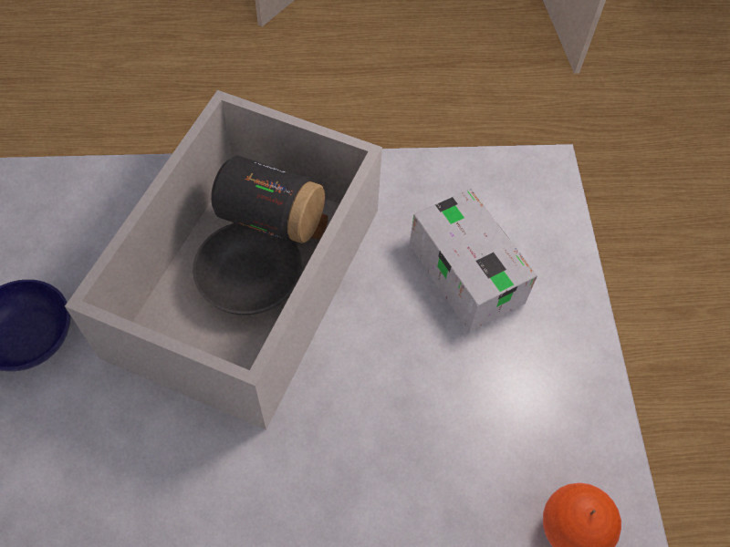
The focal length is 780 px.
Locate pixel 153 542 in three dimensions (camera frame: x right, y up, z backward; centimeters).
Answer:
(-20.1, -25.7, -74.5)

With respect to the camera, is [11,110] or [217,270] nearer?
[217,270]

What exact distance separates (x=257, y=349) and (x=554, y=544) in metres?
0.36

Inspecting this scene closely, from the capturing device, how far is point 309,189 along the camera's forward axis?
0.82 metres

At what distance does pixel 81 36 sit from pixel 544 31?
1218 millimetres

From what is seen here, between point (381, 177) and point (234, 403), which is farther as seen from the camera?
point (381, 177)

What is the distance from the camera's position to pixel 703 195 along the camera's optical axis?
182.6cm

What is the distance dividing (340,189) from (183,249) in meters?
0.20

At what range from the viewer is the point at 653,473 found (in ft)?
4.89

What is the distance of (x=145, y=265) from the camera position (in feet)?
2.75

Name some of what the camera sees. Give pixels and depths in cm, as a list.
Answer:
- jar (267, 199): 81.2 cm
- box (471, 259): 83.8 cm
- bowl (245, 270): 89.1 cm

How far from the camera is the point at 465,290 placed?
32.39 inches

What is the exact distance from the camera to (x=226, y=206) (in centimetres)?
83.0

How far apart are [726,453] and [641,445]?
837mm

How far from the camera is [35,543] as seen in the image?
29.19 inches

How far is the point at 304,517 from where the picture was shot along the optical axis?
2.495ft

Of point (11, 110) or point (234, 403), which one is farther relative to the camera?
point (11, 110)

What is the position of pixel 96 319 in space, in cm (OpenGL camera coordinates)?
(-25.1, -4.3, -72.9)
